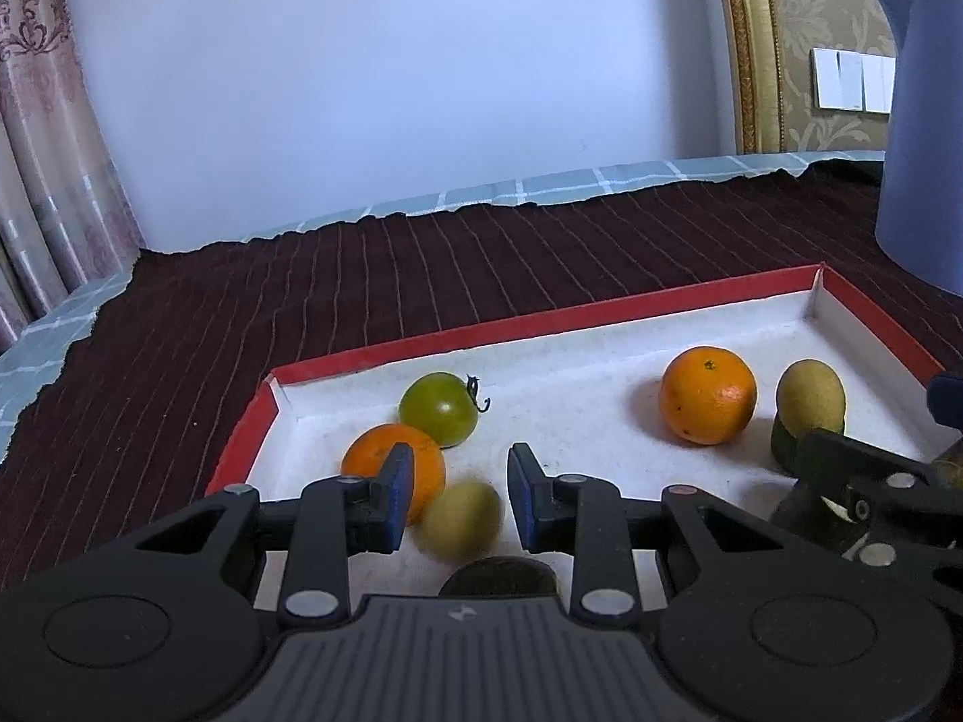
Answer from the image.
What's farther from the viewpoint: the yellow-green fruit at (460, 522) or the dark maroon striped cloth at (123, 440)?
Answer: The dark maroon striped cloth.
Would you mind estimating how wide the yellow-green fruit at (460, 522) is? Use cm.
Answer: Approx. 2.7 centimetres.
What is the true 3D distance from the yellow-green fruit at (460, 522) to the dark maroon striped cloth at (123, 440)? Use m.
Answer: Approx. 0.256 metres.
